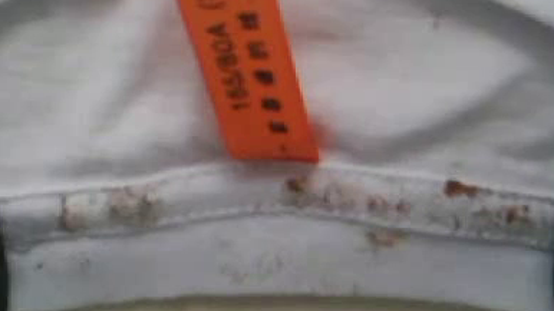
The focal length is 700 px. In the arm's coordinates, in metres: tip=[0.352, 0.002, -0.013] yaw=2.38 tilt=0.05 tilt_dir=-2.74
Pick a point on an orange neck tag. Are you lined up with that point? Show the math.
Orange neck tag: pixel (236, 10)
Spot straight below the gripper: (279, 242)
Offset right in the picture: about -0.007 m
Offset up in the picture: about 0.043 m
Picture right, in the arm's axes = (cos(yaw), sin(yaw)) = (cos(2.38), sin(2.38)) = (-0.724, 0.690)
Picture up, in the arm's axes = (-sin(yaw), cos(yaw)) = (-0.690, -0.724)
Move = offset right * picture right + offset up * picture up = -0.007 * (-0.724, 0.690) + 0.043 * (-0.690, -0.724) = (-0.025, -0.036) m
New position = tip + move = (0.352, 0.002) + (-0.025, -0.036) = (0.327, -0.034) m
Length of the move = sqrt((-0.025)^2 + (-0.036)^2) = 0.044 m
Lined up (within 0.02 m)? 0.044 >= 0.02, so no
